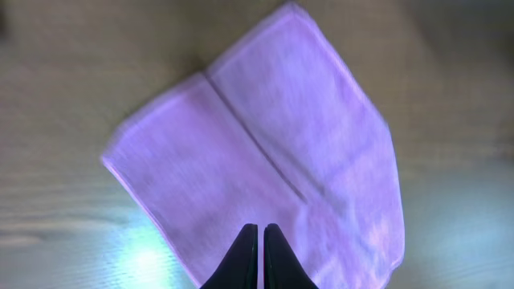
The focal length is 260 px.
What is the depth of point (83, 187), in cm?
22.5
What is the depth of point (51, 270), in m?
0.22
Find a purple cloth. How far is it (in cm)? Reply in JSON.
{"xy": [258, 148], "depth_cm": 26.3}
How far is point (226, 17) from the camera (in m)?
0.25
